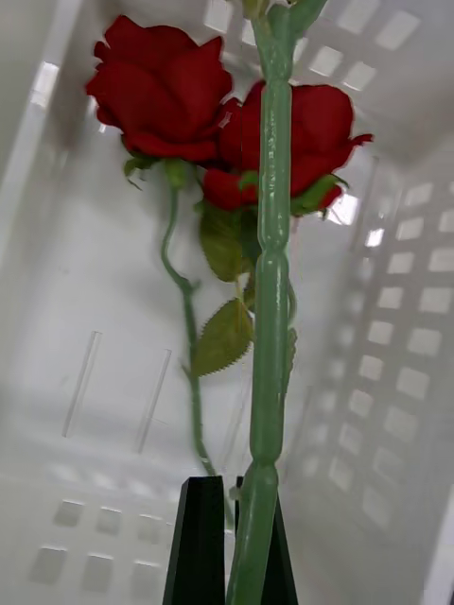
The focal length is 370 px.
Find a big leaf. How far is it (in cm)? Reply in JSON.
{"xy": [231, 333], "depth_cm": 22.7}
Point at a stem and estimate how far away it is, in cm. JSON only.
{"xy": [184, 286], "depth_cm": 24.9}
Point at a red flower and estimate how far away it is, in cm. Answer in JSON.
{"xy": [155, 68], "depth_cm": 19.2}
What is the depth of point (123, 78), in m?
0.182
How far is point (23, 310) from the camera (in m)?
0.235
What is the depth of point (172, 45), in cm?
19.6
